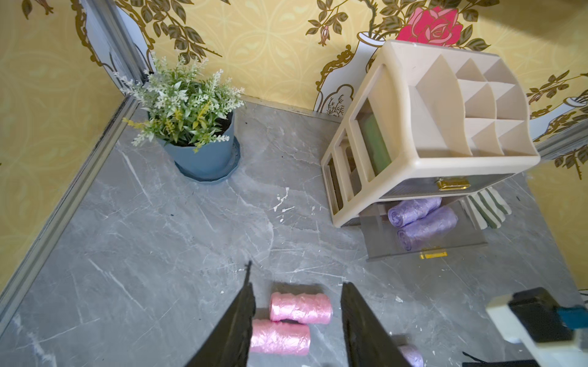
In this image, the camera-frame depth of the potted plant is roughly 29 cm.
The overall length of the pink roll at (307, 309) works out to 10 cm.
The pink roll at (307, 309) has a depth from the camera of 33 cm.
